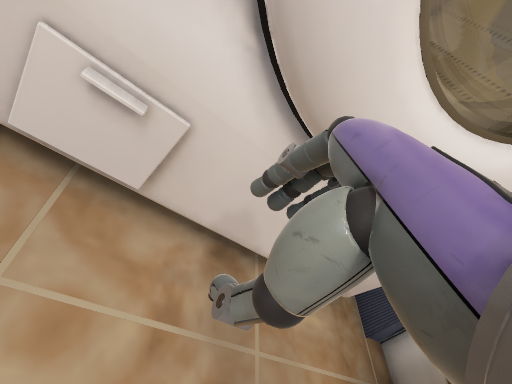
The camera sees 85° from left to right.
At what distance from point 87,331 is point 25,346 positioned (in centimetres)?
4.9

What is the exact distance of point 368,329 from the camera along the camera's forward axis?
626mm

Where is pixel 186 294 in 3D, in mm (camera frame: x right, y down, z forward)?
(-95, 140, 380)

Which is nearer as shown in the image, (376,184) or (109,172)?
(376,184)

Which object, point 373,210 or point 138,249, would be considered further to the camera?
point 138,249

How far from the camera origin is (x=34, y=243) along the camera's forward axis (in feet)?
0.960

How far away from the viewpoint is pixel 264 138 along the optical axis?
313 mm

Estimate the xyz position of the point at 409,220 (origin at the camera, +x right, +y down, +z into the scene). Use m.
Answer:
(0.035, 0.007, 0.064)

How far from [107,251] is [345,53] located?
0.332 metres

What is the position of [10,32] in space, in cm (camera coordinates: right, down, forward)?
(-21.4, -13.9, 24.2)

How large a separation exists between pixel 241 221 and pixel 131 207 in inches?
6.29

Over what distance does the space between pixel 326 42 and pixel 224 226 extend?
30.2cm

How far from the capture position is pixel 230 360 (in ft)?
1.217

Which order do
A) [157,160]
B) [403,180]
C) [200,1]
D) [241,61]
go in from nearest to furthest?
1. [403,180]
2. [200,1]
3. [241,61]
4. [157,160]

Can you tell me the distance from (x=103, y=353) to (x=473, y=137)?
1.411ft

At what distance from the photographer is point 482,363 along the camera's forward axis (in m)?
0.046

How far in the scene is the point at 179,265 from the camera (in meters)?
0.398

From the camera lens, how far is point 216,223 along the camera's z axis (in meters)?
0.432

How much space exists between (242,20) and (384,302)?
0.634m

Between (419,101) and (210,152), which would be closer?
(419,101)

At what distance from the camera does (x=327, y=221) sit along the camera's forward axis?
82 millimetres

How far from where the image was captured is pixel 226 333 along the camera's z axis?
0.389 metres

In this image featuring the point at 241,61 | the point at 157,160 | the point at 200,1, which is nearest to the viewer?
the point at 200,1
